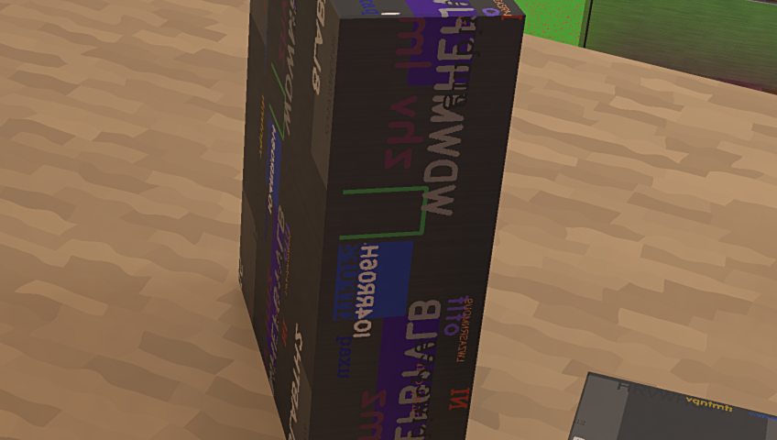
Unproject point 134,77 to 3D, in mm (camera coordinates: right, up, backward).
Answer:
(-151, 85, -884)

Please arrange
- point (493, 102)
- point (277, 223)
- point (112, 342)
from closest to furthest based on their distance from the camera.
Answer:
point (493, 102), point (277, 223), point (112, 342)

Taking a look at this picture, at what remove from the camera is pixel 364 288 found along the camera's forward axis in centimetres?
53.0

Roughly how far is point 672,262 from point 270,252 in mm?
237

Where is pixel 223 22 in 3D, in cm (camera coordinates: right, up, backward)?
(-10.8, 12.8, -96.5)

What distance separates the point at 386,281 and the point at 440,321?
1.15 inches

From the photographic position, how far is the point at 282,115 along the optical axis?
57.5 cm

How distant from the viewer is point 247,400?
0.626 m

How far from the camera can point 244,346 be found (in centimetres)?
66.0

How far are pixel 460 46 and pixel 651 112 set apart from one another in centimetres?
43.7

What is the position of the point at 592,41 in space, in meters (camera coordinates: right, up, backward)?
(0.336, 0.293, -2.443)

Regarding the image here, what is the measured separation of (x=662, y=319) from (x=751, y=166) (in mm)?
183

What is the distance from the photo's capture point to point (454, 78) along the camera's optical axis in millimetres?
495

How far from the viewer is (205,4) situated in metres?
0.989

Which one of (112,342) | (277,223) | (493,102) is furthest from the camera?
(112,342)

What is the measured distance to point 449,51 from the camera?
1.606ft

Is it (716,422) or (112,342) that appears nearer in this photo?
(716,422)

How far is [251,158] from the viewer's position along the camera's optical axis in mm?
650

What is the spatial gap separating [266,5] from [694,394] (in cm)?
25.4

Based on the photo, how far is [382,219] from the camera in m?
0.517

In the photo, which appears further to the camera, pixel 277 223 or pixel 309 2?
pixel 277 223

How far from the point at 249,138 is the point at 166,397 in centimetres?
11.8
